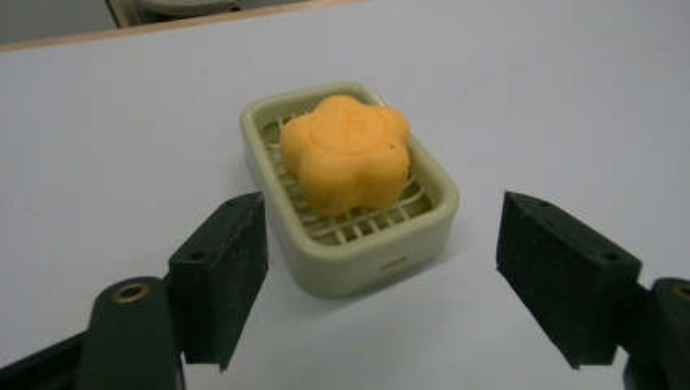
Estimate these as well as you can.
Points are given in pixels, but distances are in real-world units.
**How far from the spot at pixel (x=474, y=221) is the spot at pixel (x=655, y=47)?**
about 12.6 inches

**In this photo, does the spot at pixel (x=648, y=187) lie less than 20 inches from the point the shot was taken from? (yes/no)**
yes

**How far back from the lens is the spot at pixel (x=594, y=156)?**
about 9.4 inches

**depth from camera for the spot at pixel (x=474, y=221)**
about 7.8 inches

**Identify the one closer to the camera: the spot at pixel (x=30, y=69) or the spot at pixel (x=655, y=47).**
the spot at pixel (x=30, y=69)

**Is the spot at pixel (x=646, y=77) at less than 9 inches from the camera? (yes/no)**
no

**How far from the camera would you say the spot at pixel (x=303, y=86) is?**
about 11.0 inches

